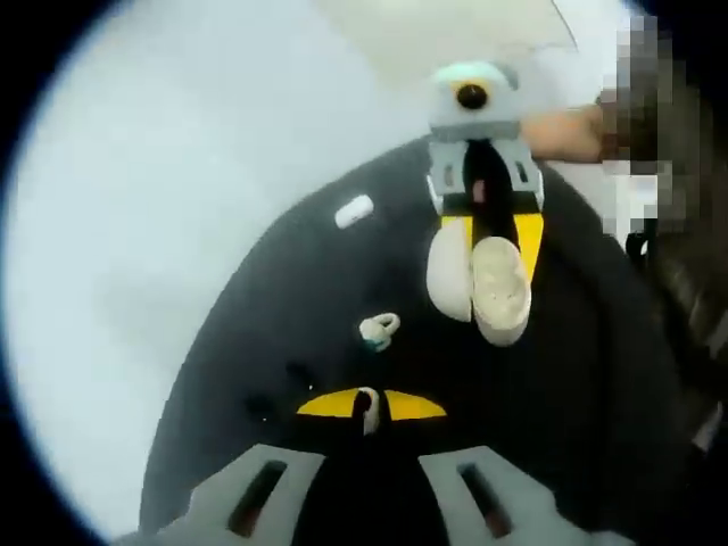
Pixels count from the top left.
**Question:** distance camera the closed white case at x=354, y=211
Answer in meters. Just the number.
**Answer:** 0.333

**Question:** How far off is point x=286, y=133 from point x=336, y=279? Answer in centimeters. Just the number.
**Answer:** 56.0

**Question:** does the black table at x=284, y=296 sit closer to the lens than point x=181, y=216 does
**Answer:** yes

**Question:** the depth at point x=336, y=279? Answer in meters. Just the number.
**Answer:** 0.257

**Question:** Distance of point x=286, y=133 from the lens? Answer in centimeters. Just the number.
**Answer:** 56.4

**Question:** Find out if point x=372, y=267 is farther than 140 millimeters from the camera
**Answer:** yes

